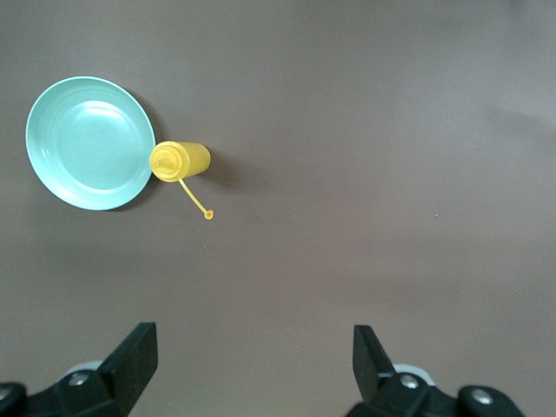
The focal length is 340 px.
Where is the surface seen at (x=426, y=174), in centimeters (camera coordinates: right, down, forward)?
(23.1, -5.7, 52.8)

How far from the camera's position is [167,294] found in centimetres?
57.5

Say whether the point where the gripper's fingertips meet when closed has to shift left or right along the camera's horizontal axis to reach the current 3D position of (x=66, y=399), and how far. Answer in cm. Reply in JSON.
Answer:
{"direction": "left", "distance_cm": 5.1}

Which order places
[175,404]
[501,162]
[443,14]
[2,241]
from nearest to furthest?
1. [443,14]
2. [501,162]
3. [2,241]
4. [175,404]

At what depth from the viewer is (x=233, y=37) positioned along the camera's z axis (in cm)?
49.5

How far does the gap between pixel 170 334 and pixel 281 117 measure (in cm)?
41.8

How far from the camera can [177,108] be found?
516 millimetres

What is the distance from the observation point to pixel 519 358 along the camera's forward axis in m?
0.586

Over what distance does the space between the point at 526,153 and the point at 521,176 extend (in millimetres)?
37

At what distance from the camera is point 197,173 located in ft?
1.585

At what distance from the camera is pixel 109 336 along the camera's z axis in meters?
0.593

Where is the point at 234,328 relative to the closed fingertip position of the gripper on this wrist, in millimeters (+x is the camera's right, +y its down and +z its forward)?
(-70, 147, 421)

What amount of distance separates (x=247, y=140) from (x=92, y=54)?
0.872 feet

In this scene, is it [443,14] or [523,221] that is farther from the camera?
[523,221]

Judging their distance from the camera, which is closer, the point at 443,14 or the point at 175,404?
the point at 443,14

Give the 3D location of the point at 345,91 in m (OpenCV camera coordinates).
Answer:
(0.098, -0.179, 0.507)

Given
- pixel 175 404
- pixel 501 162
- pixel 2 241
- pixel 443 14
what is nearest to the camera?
pixel 443 14

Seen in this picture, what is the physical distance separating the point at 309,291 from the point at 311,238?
93 mm

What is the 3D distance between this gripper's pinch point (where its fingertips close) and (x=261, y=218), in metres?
0.385

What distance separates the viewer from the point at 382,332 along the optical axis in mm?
581

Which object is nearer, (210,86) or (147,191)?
(210,86)

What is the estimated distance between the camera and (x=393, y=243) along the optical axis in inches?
21.68

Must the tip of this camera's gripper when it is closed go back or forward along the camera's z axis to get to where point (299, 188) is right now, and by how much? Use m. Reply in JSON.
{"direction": "forward", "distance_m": 0.372}

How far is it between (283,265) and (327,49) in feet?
1.123

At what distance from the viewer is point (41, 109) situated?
1.637 ft

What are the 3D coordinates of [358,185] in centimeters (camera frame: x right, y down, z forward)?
(12.4, -3.9, 53.3)

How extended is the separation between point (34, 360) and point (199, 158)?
50.0cm
